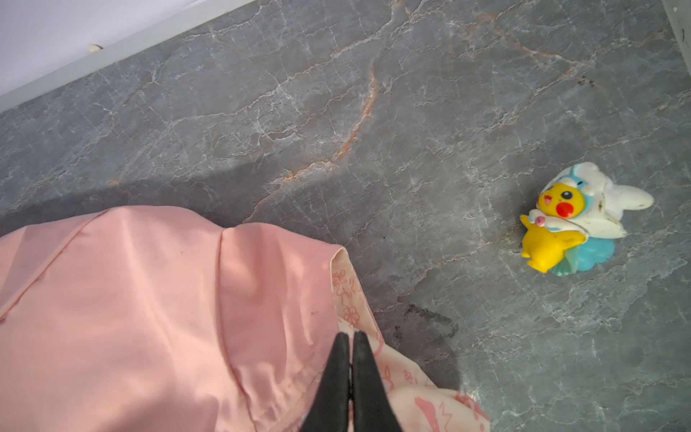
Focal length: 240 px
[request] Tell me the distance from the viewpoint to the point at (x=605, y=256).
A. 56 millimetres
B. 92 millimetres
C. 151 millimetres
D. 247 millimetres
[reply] C.
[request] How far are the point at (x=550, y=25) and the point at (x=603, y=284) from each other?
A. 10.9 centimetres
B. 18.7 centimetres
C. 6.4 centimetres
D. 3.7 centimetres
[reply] B.
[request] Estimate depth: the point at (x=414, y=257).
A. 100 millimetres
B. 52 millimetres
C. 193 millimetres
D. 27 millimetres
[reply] C.
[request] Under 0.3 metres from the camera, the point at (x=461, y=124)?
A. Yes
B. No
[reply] A.
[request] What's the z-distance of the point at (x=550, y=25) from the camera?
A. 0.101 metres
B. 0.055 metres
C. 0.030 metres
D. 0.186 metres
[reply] D.
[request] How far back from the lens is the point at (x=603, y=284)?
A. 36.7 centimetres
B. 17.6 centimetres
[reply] B.
